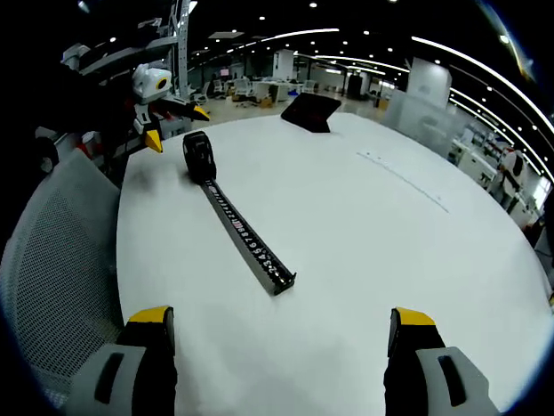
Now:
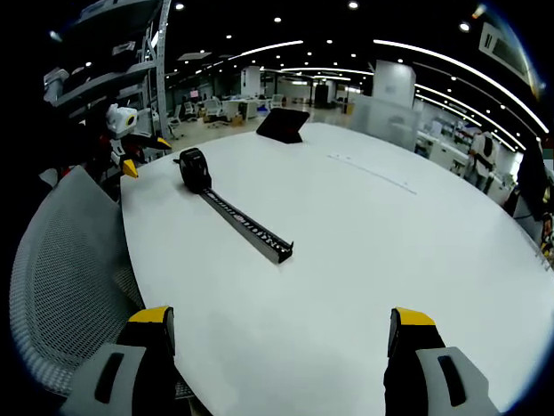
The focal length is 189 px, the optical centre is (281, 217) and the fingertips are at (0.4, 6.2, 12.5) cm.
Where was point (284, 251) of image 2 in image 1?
[284, 282]
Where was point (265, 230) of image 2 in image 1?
[265, 247]
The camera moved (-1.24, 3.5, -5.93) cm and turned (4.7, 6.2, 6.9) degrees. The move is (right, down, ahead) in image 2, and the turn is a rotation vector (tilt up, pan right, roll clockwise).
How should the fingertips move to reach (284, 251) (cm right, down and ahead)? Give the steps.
Match in image 1: (284, 282)
Lens distortion: small
With the camera's turn undone = (284, 282) rotated by (-4.7, -6.2, -6.9) degrees = (272, 300)
Shift in y = 300 - 251 = 49 px
Pixels from centre = 300 - 217 = 83 px
Depth = (focal length × move down - pixels from centre × move ahead) / shift = (189 × 3.5 - 83 × (-5.93)) / 49 = (661.5 - (-492.19)) / 49 = 1153.69 / 49 = 23.5 cm
Right of the camera = (x - centre x) × depth / focal length = (284 - 281) × 23.5 / 189 = 0.4 cm
Down from the camera = (y - centre y) × depth / focal length = (251 - 217) × 23.5 / 189 = 4.2 cm
Offset = (right, down, depth) - fingertips = (0.4, 4.2, 23.5) - (0.4, 6.2, 12.5) = (0.0, -2.0, 11.0) cm
If I closed now, would that point be between the fingertips? no
